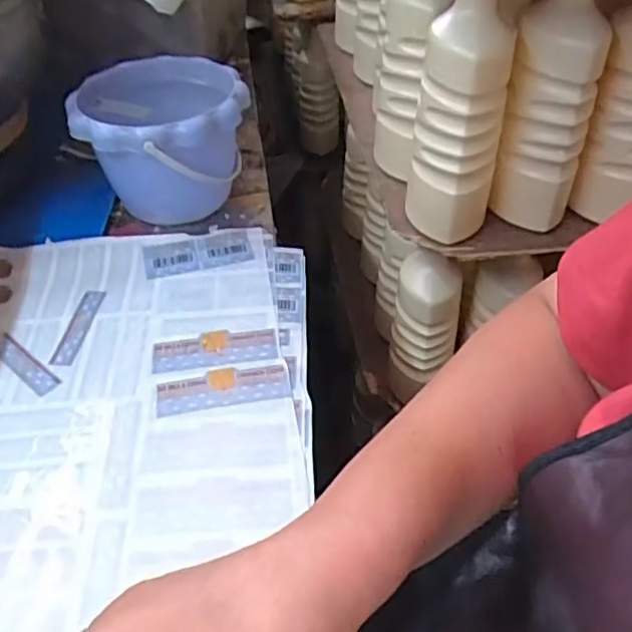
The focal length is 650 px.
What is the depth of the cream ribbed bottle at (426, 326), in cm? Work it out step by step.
Opposite edges: (427, 249), (405, 403)
Physical size ≈ 17.4 cm
Size in pixels = √((427 − 405)² + (403 − 249)²) = 156 px
Depth = focal length × physical size ÷ size in pixels = 650 × 17.4 ÷ 156 = 72.5 cm
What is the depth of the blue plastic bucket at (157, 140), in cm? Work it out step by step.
Opposite edges: (64, 103), (250, 103)
Physical size ≈ 17.2 cm
Size in pixels = 250 − 64 = 186 px
Depth = focal length × physical size ÷ size in pixels = 650 × 17.2 ÷ 186 = 60.1 cm
